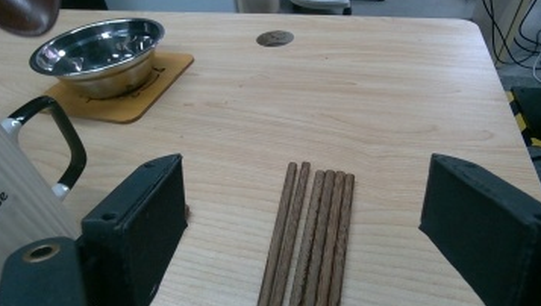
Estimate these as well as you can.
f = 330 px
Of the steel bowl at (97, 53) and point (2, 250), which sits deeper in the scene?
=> steel bowl at (97, 53)
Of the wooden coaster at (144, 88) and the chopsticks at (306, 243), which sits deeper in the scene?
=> wooden coaster
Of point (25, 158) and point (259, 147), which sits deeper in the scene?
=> point (259, 147)
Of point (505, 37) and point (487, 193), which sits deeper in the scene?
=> point (505, 37)
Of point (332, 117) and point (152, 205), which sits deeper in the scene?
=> point (332, 117)
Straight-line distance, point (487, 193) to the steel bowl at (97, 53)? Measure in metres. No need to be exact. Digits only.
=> 0.42
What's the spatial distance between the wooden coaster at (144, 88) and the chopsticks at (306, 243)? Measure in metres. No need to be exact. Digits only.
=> 0.26
